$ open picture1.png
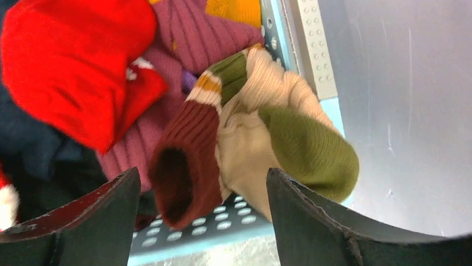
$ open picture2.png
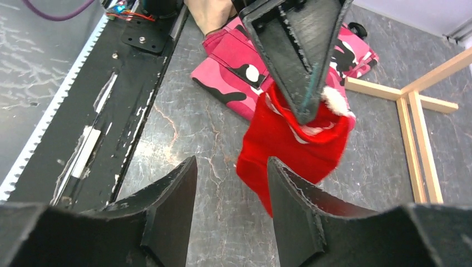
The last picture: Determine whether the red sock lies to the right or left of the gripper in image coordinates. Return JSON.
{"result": "right"}
